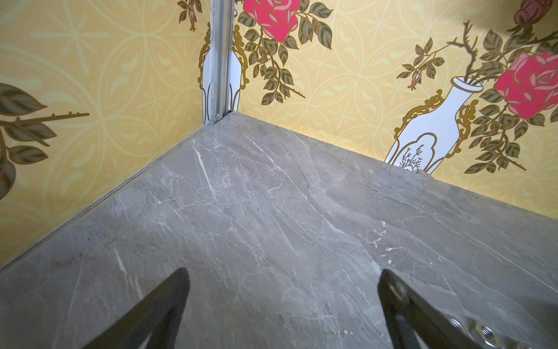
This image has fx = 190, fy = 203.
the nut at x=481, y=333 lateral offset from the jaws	Right: 21.8 cm.
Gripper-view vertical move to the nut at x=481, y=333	Down.
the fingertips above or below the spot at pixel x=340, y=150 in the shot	Below.
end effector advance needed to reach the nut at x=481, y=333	5.0 cm.
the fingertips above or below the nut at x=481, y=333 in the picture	Above.
